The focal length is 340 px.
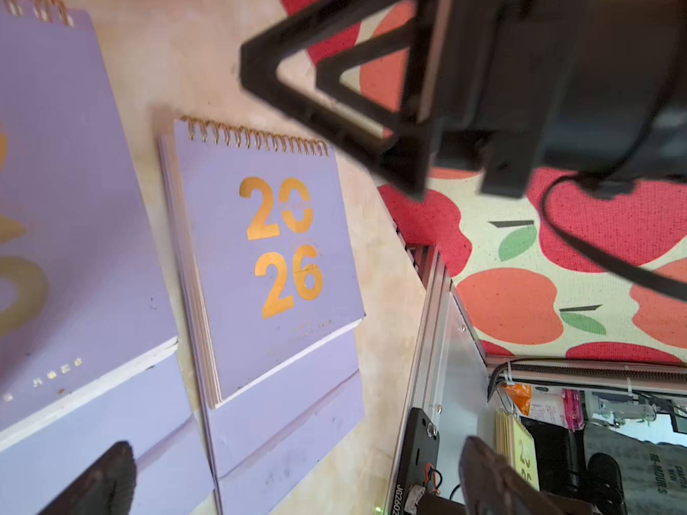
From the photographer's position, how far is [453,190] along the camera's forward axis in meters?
0.438

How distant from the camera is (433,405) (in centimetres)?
43.3

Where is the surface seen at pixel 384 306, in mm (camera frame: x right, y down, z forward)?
(39, 47, 361)

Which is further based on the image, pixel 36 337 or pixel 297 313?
pixel 297 313

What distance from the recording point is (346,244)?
303 mm

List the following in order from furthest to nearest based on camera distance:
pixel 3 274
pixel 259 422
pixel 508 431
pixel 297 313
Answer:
1. pixel 508 431
2. pixel 297 313
3. pixel 259 422
4. pixel 3 274

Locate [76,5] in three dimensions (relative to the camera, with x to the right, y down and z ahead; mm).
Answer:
(-119, -106, 138)

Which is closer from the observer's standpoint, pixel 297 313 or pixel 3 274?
pixel 3 274

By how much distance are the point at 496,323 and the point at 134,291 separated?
0.578m

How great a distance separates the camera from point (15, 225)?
10.4cm

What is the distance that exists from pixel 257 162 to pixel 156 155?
0.067 m

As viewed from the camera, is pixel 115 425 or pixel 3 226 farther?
pixel 115 425

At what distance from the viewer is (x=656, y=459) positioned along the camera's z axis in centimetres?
224.8

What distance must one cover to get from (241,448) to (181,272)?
0.334 ft

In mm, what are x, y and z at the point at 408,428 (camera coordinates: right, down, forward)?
(65, 167, 373)

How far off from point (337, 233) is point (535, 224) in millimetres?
274

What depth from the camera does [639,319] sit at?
1.677 feet

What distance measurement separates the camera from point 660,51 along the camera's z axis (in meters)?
0.111

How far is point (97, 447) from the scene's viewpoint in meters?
0.130

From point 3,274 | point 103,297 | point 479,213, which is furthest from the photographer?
point 479,213

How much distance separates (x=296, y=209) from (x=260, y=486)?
0.556 ft

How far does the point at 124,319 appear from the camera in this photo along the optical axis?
13.5 cm

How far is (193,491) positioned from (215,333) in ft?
0.243
